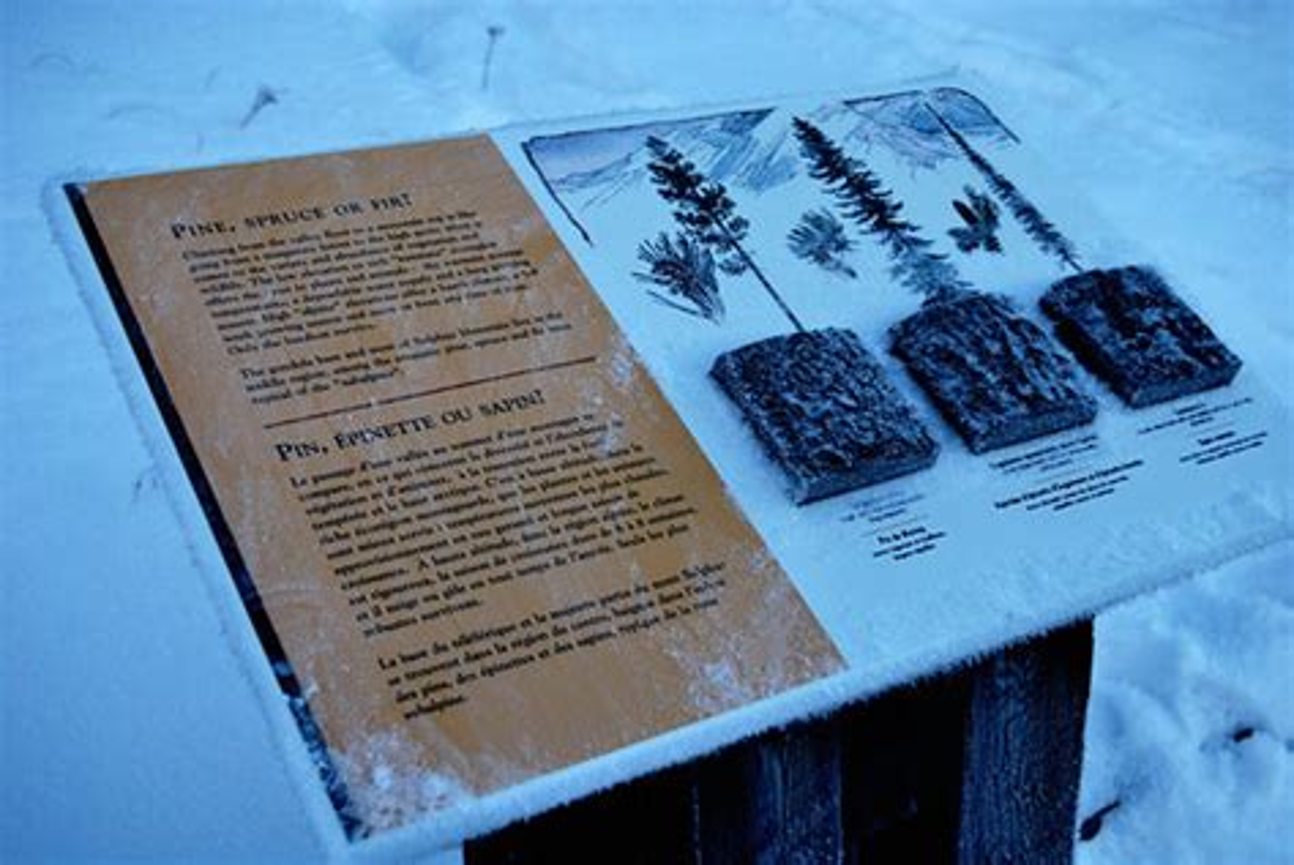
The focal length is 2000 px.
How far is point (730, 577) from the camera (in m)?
1.246
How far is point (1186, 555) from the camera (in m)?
1.327
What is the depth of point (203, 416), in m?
1.245
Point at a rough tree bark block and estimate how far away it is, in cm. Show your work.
Position in the image: (825, 413)
Endpoints: (727, 353), (924, 467)
Size in pixels = sqrt((924 - 727)^2 + (467 - 353)^2) = 228 px
Physical size: about 15.0 cm
Distance = focal length * physical size / size in pixels = 2000 * 15.0 / 228 = 131.6 cm
